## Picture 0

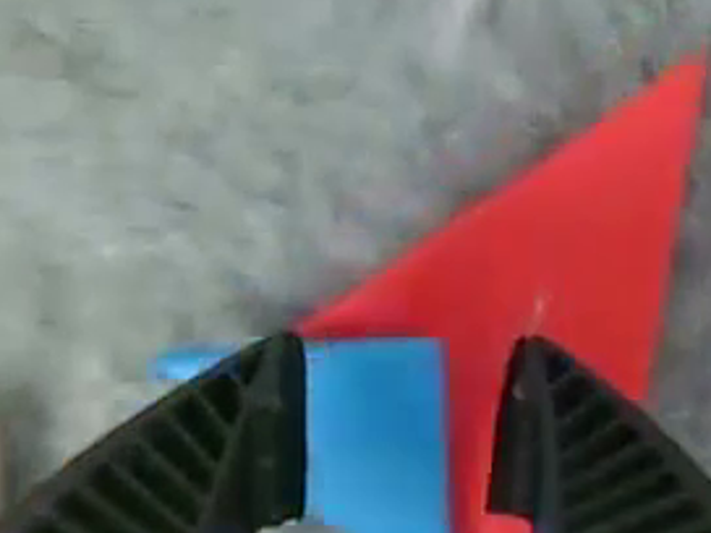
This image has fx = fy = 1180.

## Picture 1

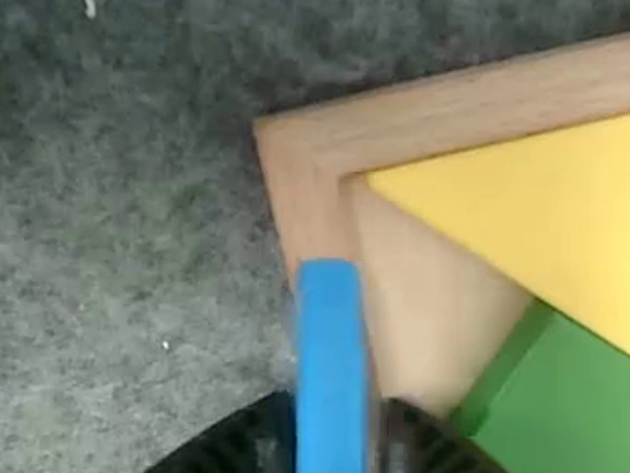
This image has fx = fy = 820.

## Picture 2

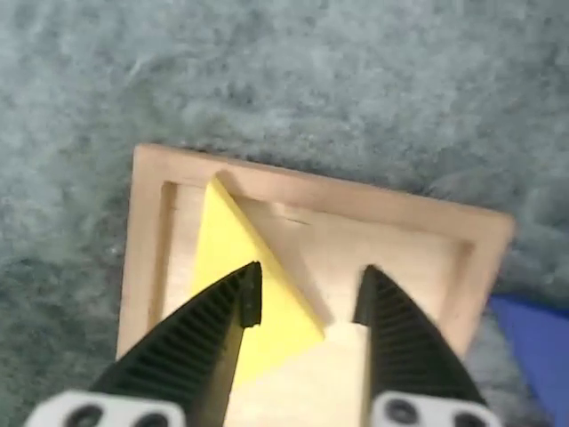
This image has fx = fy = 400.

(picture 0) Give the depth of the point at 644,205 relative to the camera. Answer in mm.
~158 millimeters
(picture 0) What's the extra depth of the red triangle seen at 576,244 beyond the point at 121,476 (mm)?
~54 millimeters
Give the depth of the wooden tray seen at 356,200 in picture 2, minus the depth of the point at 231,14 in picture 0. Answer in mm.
-35 millimeters
